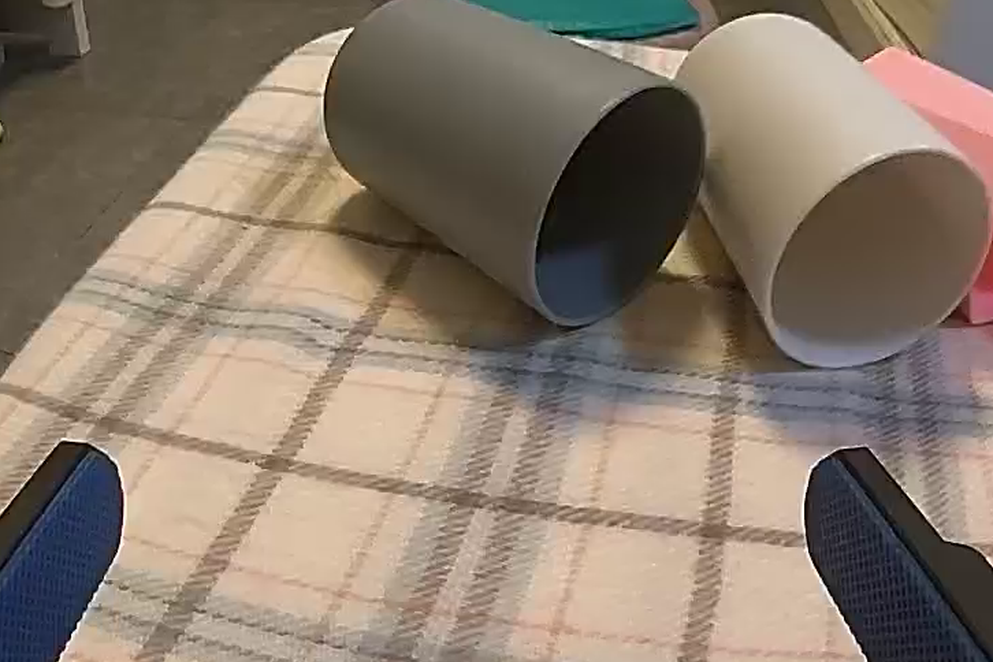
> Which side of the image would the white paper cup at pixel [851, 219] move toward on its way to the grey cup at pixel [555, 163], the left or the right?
left
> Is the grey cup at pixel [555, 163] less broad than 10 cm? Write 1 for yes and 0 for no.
1
